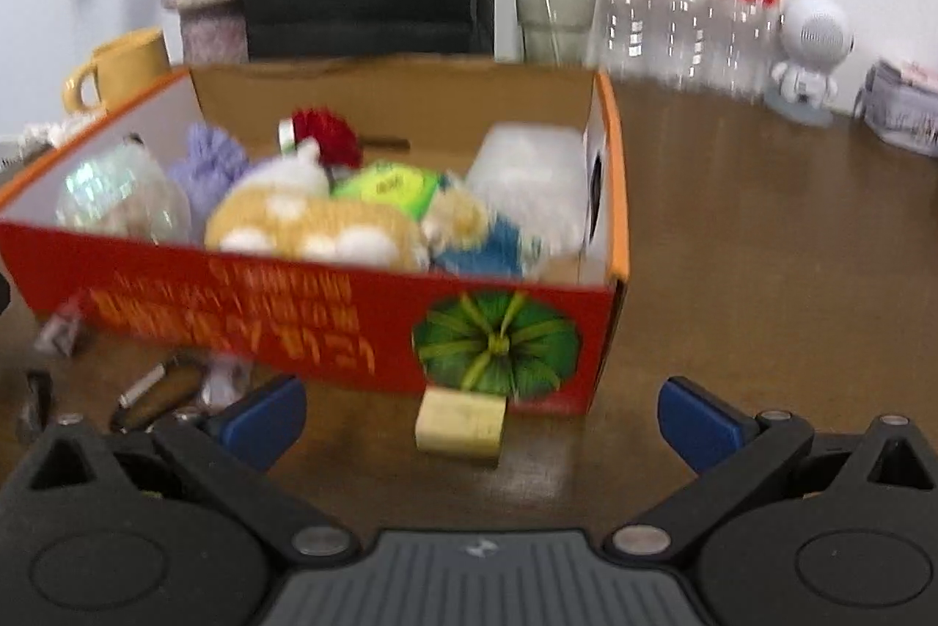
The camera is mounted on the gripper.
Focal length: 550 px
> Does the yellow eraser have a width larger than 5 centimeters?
no
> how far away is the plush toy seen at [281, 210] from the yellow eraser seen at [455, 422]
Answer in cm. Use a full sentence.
Between the yellow eraser seen at [455, 422] and the plush toy seen at [281, 210], the distance is 11.7 centimeters.
